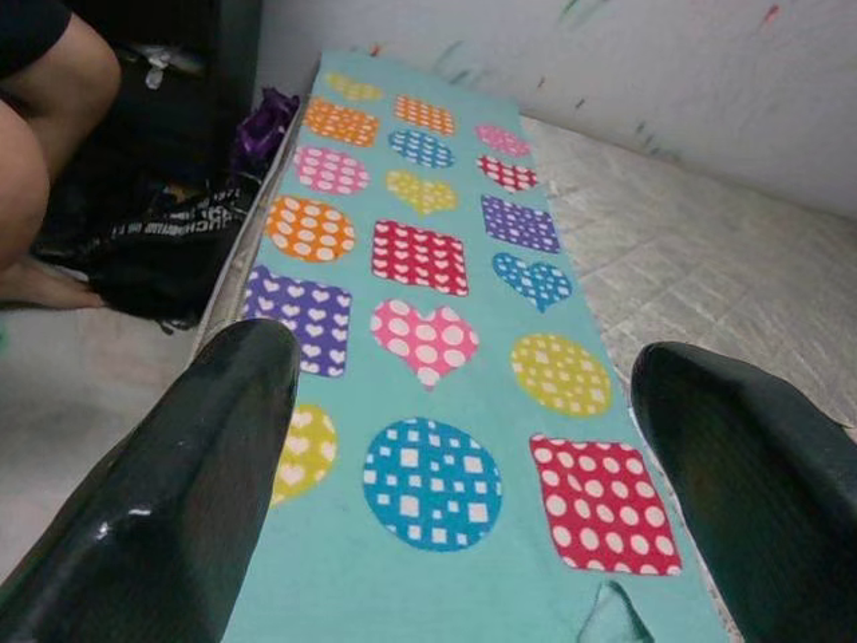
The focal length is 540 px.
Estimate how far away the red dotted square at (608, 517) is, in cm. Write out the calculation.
Actual size ≈ 13.9 cm
Edges: (590, 442), (621, 571)
Size in the image = √((621 - 590)² + (571 - 442)²) = 133 px
Depth = focal length · actual size / size in the image = 540 · 13.9 / 133 = 56.4 cm
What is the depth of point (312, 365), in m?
0.555
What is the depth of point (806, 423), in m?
0.067
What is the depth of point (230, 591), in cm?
7.3
